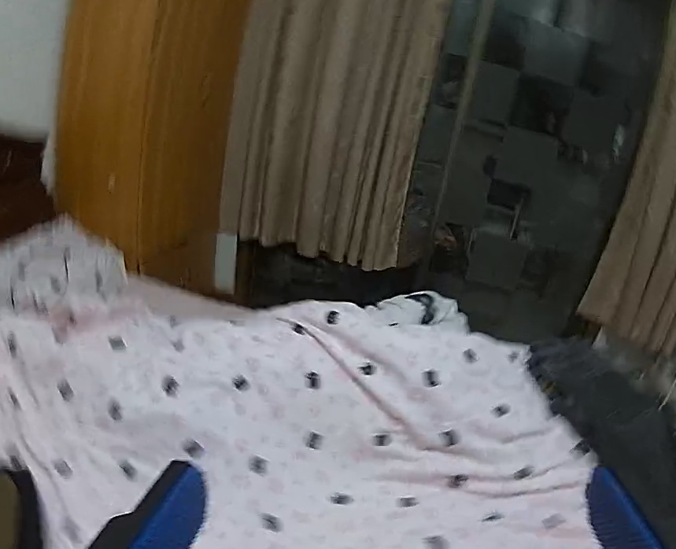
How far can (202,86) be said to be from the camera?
1.69 metres

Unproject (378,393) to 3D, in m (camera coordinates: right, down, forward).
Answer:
(0.079, 0.232, 0.915)

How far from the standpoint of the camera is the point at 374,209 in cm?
206.3

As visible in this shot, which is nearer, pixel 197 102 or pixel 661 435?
pixel 661 435

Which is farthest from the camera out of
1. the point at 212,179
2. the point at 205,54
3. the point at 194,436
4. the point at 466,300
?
the point at 466,300

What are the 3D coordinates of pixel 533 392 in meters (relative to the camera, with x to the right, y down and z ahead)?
(0.431, 0.257, 0.974)

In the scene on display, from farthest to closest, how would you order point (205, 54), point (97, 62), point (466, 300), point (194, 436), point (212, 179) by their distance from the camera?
point (466, 300) > point (212, 179) > point (205, 54) > point (97, 62) > point (194, 436)

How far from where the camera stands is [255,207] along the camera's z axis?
7.335ft

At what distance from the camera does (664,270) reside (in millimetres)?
1763

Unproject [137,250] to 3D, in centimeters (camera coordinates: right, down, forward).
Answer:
(-71.1, -9.8, 160.0)

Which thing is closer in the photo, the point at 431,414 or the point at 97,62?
the point at 431,414

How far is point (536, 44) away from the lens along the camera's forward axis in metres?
1.75

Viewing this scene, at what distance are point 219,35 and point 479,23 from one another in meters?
1.06

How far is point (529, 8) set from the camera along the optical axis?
1702 mm

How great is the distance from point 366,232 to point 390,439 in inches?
51.76

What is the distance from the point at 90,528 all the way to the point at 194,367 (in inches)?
14.50

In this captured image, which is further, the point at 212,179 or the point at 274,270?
the point at 274,270

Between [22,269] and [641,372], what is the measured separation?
2.60m

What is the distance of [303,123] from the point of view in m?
2.05

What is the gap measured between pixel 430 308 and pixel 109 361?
80.3 centimetres

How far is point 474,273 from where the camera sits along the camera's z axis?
2214mm

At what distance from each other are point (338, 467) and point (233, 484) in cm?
20.7

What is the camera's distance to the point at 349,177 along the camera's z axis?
6.803ft
